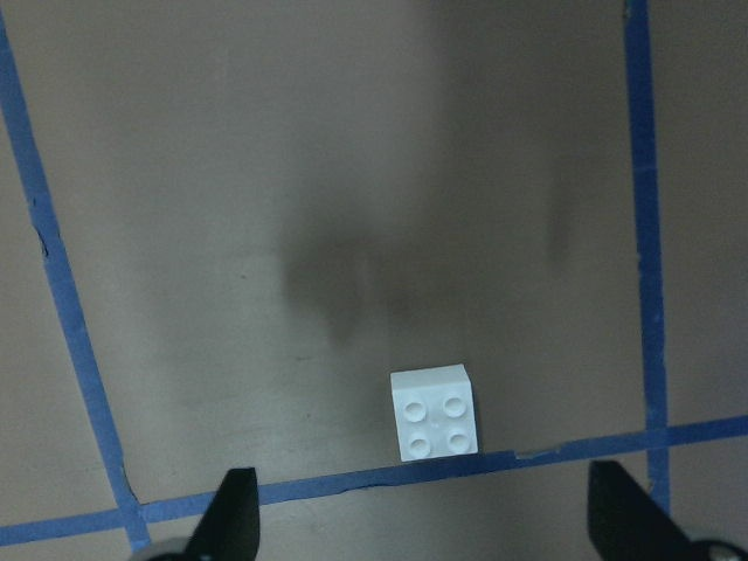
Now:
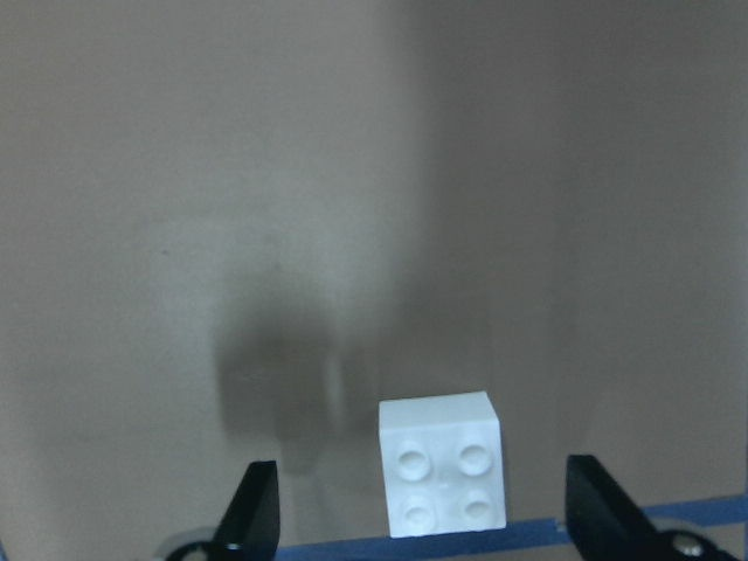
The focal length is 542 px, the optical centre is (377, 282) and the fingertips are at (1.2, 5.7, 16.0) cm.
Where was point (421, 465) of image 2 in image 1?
[420, 412]
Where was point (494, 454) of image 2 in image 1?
[468, 403]
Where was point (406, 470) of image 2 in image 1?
[410, 415]
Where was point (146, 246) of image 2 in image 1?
[231, 272]
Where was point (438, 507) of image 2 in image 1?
[432, 439]
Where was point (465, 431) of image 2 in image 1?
[448, 389]
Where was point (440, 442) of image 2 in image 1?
[432, 397]
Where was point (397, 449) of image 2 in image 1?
[404, 402]
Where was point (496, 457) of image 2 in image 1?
[469, 405]
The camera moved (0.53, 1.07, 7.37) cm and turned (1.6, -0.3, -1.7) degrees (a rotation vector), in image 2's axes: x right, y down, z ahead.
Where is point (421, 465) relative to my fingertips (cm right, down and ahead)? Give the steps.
Same point in image 1: (420, 412)
Lens distortion: small
Without the rotation = (420, 412) rotated by (-1.6, 0.3, 1.7) degrees = (419, 429)
Disparity in y = 429 − 465 = -36 px
Pixels from centre = 429 − 282 = 147 px
Depth = (focal length × move down − pixels from centre × move ahead) ÷ disparity = (542 × 1.07 − 147 × 7.37) ÷ (-36) = (579.94 − 1083.39) ÷ (-36) = -503.45 ÷ (-36) = 14.0 cm
Right of the camera = (x − centre x) × depth ÷ focal length = (421 − 377) × 14.0 ÷ 542 = 1.1 cm
Down from the camera = (y − centre y) × depth ÷ focal length = (465 − 282) × 14.0 ÷ 542 = 4.7 cm
Offset = (right, down, depth) − fingertips = (1.1, 4.7, 14.0) − (1.2, 5.7, 16.0) = (-0.1, -1.0, -2.0) cm
Would the fingertips close on that exact spot? maybe
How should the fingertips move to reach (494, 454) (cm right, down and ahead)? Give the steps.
Same point in image 1: (468, 403)
Lens distortion: small
Without the rotation = (468, 403) rotated by (-1.6, 0.3, 1.7) degrees = (468, 422)
Disparity in y = 422 − 454 = -32 px
Pixels from centre = 422 − 282 = 140 px
Depth = (focal length × move down − pixels from centre × move ahead) ÷ disparity = (542 × 1.07 − 140 × 7.37) ÷ (-32) = (579.94 − 1031.8) ÷ (-32) = -451.86 ÷ (-32) = 14.1 cm
Right of the camera = (x − centre x) × depth ÷ focal length = (494 − 377) × 14.1 ÷ 542 = 3.0 cm
Down from the camera = (y − centre y) × depth ÷ focal length = (454 − 282) × 14.1 ÷ 542 = 4.5 cm
Offset = (right, down, depth) − fingertips = (3.0, 4.5, 14.1) − (1.2, 5.7, 16.0) = (1.8, -1.2, -1.9) cm
Would the fingertips close on that exact spot? maybe
